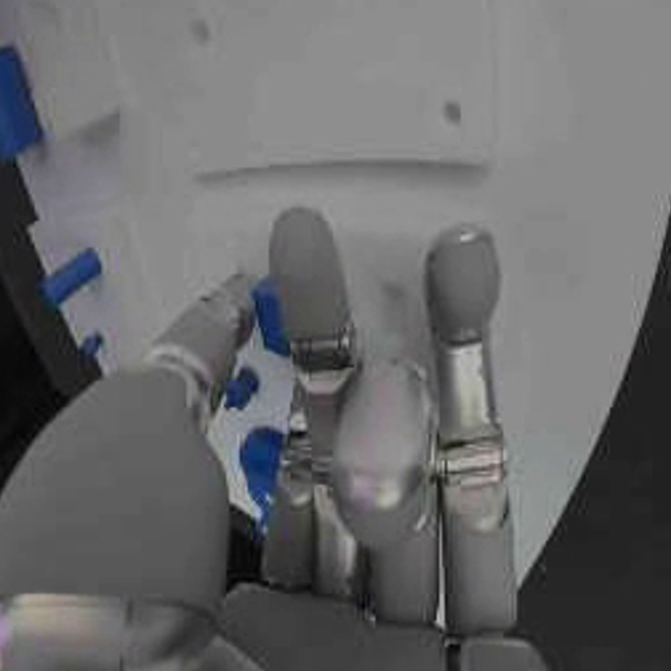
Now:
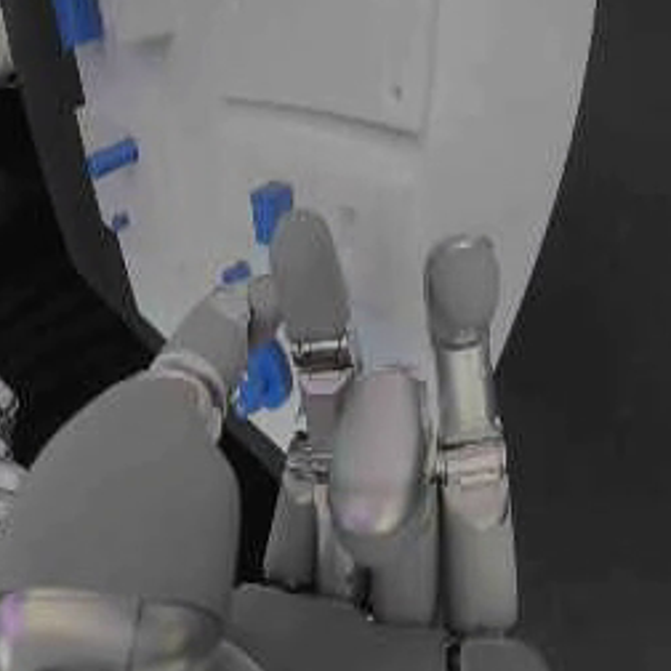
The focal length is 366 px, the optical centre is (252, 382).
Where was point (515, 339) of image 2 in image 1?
[613, 395]
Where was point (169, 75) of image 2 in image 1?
[124, 164]
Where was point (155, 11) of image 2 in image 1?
[97, 87]
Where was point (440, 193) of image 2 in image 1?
[516, 240]
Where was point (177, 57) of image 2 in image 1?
[131, 138]
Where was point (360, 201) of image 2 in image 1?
[409, 273]
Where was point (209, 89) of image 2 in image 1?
[176, 168]
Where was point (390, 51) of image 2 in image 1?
[435, 59]
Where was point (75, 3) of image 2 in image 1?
[7, 104]
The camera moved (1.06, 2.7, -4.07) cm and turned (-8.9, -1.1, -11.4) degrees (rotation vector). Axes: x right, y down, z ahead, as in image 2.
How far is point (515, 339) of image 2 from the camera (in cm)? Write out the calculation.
In image 1: (613, 395)
Lens distortion: too large to triangulate
Estimated depth ≈ 12.1 cm
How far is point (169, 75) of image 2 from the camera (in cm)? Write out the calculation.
In image 1: (124, 164)
Lens distortion: too large to triangulate
Estimated depth ≈ 18.6 cm
